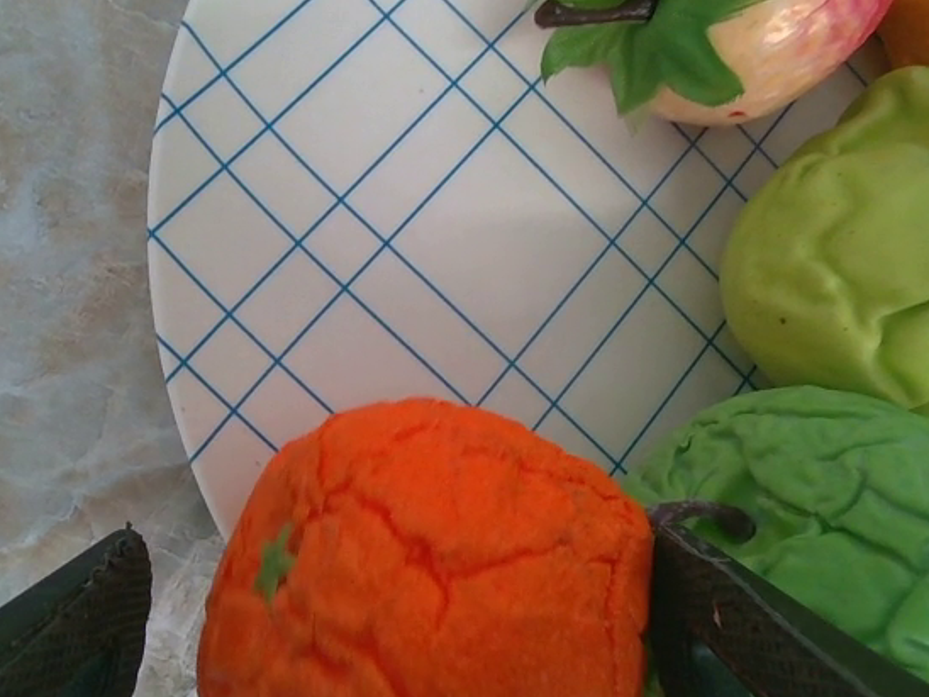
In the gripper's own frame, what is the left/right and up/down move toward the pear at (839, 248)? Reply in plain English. The in-plane displacement from the gripper axis to the pear at (839, 248) amounts to 7.3 centimeters to the right and 3.6 centimeters up.
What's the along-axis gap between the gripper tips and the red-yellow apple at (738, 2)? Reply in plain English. The axial distance from the jaws to the red-yellow apple at (738, 2) is 4.9 centimeters.
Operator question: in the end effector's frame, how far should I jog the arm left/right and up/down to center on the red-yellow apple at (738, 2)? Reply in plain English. To center the red-yellow apple at (738, 2) on the tool axis, the gripper moves 5.5 centimeters to the right and 7.2 centimeters up.
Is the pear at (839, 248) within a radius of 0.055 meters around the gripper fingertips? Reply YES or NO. NO
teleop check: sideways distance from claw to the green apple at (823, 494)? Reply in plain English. Relative to the jaws, the side-to-side position of the green apple at (823, 494) is 6.1 centimeters to the right.
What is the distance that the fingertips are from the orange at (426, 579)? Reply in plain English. The separation between the fingertips and the orange at (426, 579) measures 1.7 centimeters.
